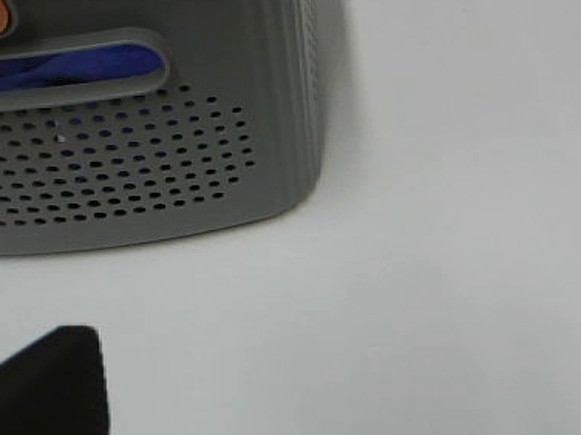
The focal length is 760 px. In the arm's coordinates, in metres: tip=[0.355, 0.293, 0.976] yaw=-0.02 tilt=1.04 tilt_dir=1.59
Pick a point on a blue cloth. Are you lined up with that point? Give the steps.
Blue cloth: pixel (45, 73)
Spot straight below the gripper: below the picture
Offset right in the picture ≈ -0.154 m
Offset up in the picture ≈ 0.193 m
Picture right, in the arm's axes = (cos(yaw), sin(yaw)) = (cos(-0.02), sin(-0.02)) = (1.000, -0.020)
Picture up, in the arm's axes = (-sin(yaw), cos(yaw)) = (0.020, 1.000)
Move = offset right × picture right + offset up × picture up = -0.154 × (1.000, -0.020) + 0.193 × (0.020, 1.000) = (-0.150, 0.196) m
Goal = tip + move = (0.355, 0.293) + (-0.150, 0.196) = (0.205, 0.489) m
Distance to move = √((-0.150)² + 0.196²) = 0.247 m
Lined up (within 0.02 m)? 0.247 ≥ 0.02, so no
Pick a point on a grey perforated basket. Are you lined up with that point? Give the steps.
Grey perforated basket: pixel (132, 150)
Spot straight below the gripper: below the picture
Offset right in the picture ≈ -0.130 m
Offset up in the picture ≈ 0.191 m
Picture right, in the arm's axes = (cos(yaw), sin(yaw)) = (cos(-0.02), sin(-0.02)) = (1.000, -0.020)
Picture up, in the arm's axes = (-sin(yaw), cos(yaw)) = (0.020, 1.000)
Move = offset right × picture right + offset up × picture up = -0.130 × (1.000, -0.020) + 0.191 × (0.020, 1.000) = (-0.126, 0.194) m
Goal = tip + move = (0.355, 0.293) + (-0.126, 0.194) = (0.229, 0.487) m
Distance to move = √((-0.126)² + 0.194²) = 0.231 m
Lined up (within 0.02 m)? 0.231 ≥ 0.02, so no
